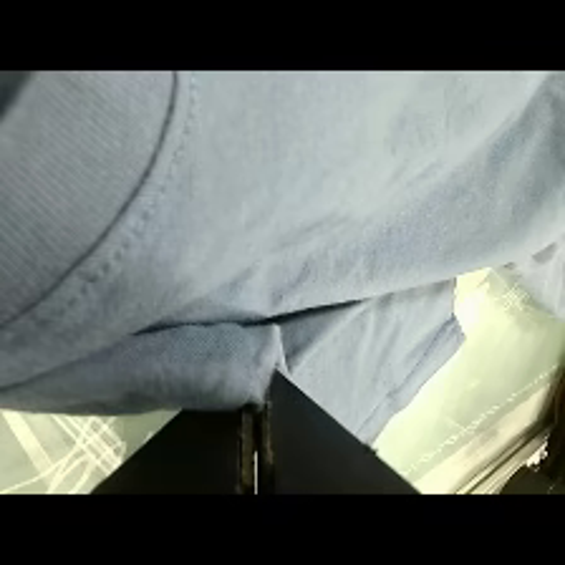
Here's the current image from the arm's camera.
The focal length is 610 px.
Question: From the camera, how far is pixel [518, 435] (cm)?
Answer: 54.4 centimetres

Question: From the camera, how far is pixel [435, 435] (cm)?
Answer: 38.8 centimetres

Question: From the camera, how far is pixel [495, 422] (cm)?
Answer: 47.5 centimetres

